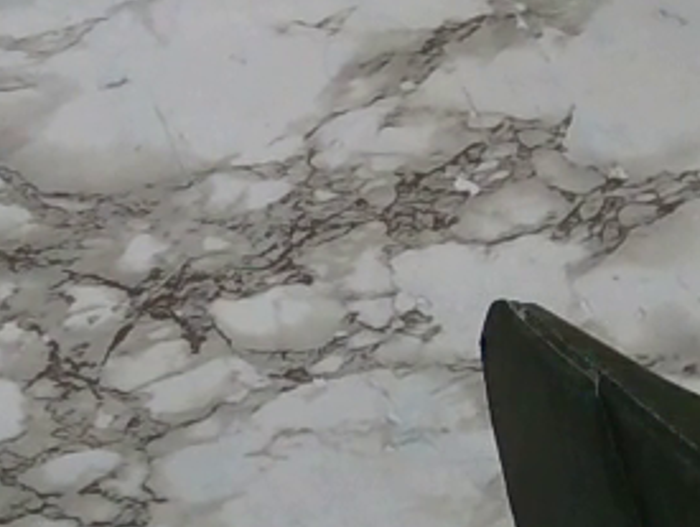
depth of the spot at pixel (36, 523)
The camera is 26.1 cm from the spot at pixel (36, 523).
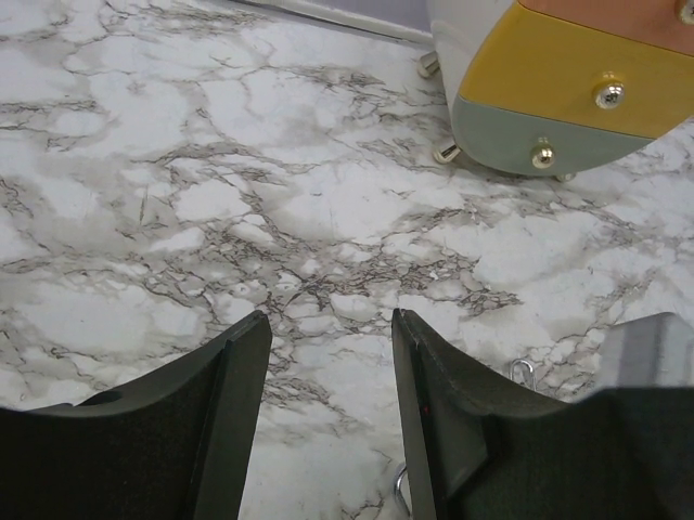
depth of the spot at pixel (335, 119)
The camera is 42.8 cm from the spot at pixel (335, 119).
